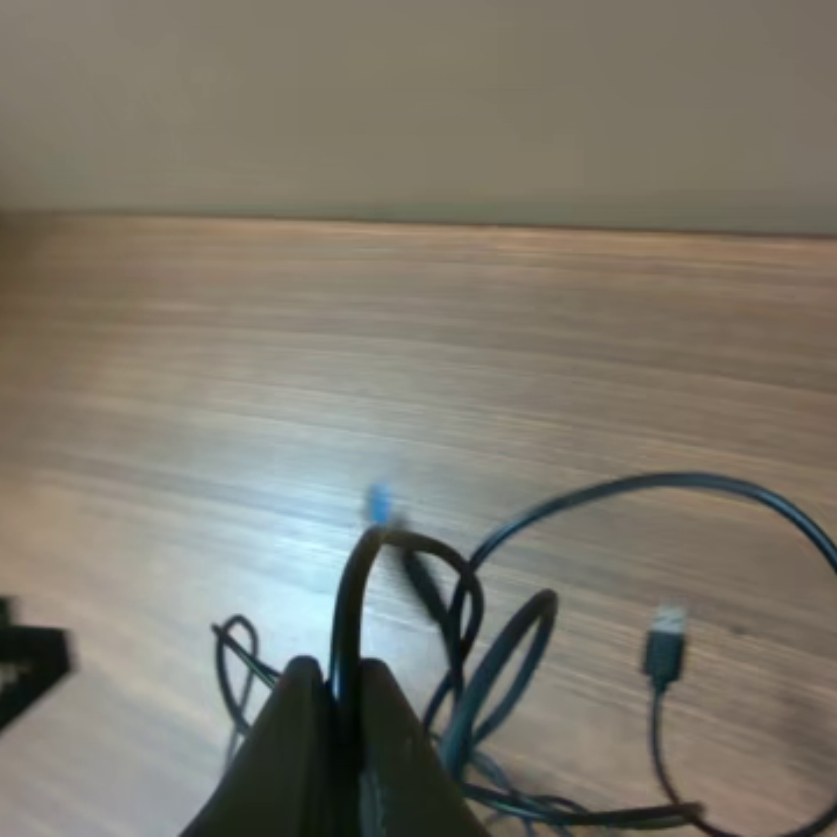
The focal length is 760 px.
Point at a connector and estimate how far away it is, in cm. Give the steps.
Location: (666, 631)
Endpoints: (659, 692), (669, 606)
Size in pixels = √((669 − 659)² + (692 − 606)²) = 87 px
Physical size ≈ 4.1 cm
Depth = focal length × physical size / size in pixels = 760 × 4.1 / 87 = 35.8 cm
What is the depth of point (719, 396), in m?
0.410
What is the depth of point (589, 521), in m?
0.409
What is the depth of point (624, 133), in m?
0.429
